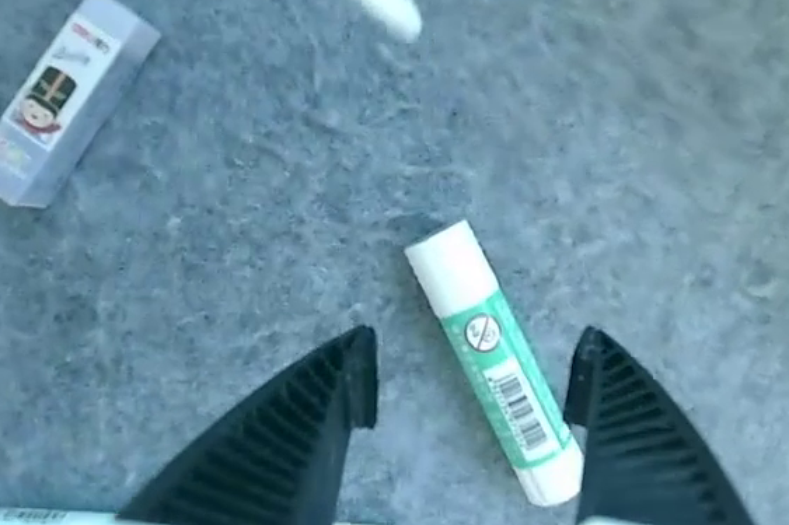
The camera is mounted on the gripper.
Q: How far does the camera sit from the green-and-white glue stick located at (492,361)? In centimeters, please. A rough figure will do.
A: 17 cm.
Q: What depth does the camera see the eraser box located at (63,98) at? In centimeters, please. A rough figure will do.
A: 17 cm.
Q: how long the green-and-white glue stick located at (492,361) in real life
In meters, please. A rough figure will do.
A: 0.08 m.
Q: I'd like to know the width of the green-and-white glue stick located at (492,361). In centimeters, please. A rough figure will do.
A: 2 cm.
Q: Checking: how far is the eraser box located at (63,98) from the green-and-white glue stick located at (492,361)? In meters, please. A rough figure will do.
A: 0.13 m.
